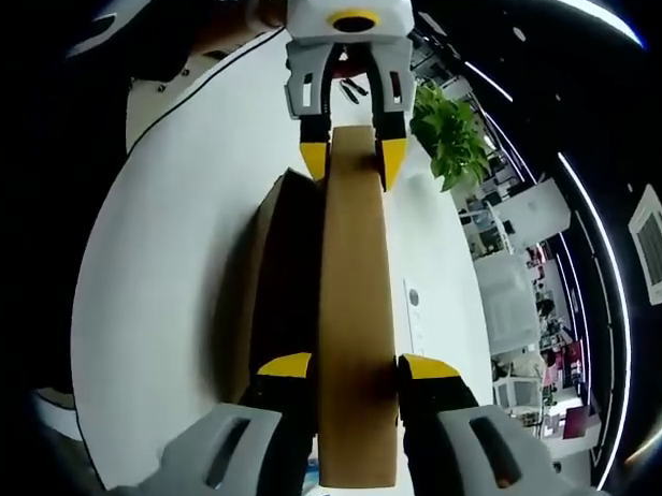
Question: Which is farther from the spot the photo was taken from, pixel (287,145) or the green plant at (445,127)?
Answer: The green plant at (445,127)

Question: Pixel (445,258) vs the lid at (356,292): how much deeper into the scene is the first? I need it in cm.
Answer: 56.0 cm

Question: Is pixel (457,385) further away from the camera than pixel (501,264)?
Answer: Nope

Question: How much distance separates the camera from pixel (375,301)? I need it in cm.
Answer: 12.0 cm

